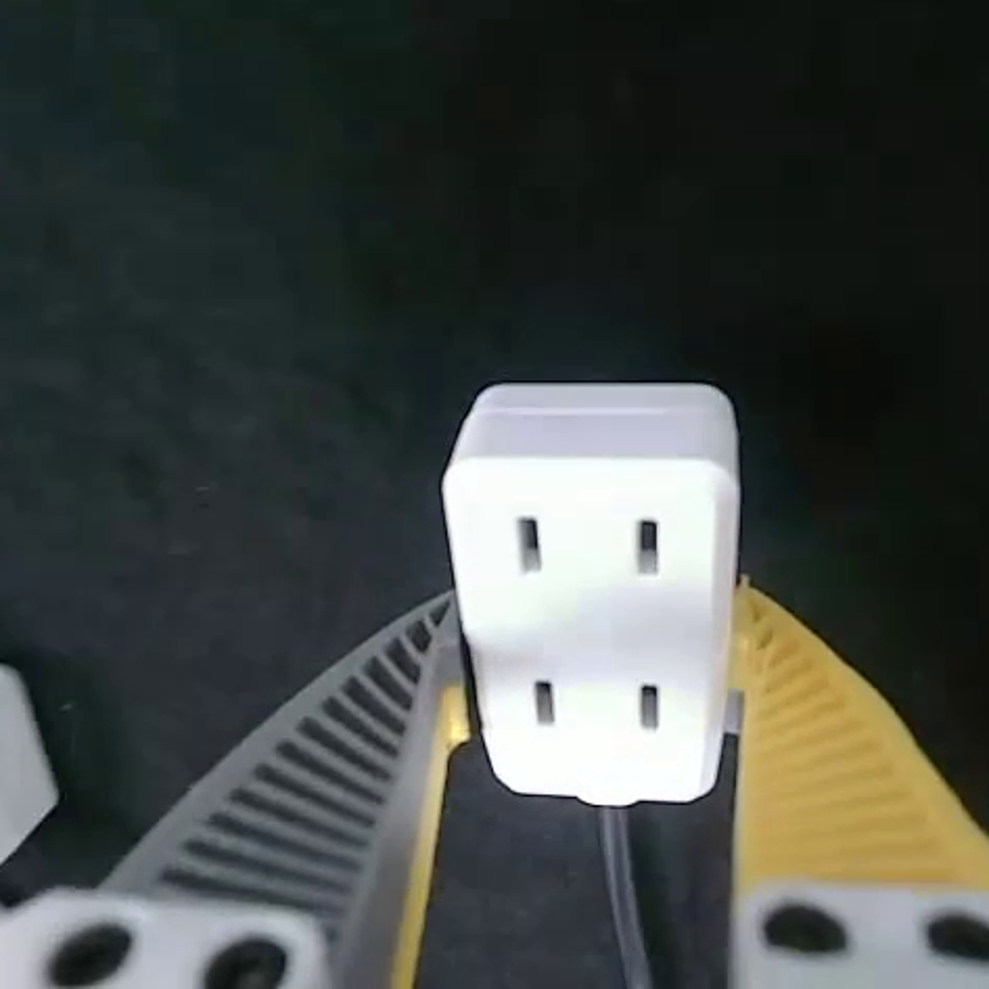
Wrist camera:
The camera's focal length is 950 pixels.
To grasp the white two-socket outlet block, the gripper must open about 1.3 inches.
